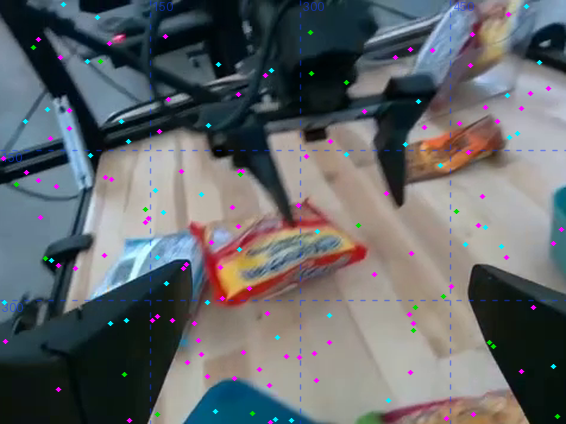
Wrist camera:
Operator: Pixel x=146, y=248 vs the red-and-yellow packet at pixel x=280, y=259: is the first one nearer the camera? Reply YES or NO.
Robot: NO
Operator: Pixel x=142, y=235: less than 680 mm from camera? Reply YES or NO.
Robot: YES
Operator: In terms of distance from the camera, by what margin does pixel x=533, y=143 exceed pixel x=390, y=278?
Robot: 100 mm
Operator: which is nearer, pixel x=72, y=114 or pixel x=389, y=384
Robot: pixel x=389, y=384
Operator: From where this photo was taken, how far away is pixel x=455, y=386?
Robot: 269 mm
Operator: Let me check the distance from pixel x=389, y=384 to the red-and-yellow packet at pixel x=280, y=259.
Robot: 130 mm
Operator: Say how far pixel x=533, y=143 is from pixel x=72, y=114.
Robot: 665 mm
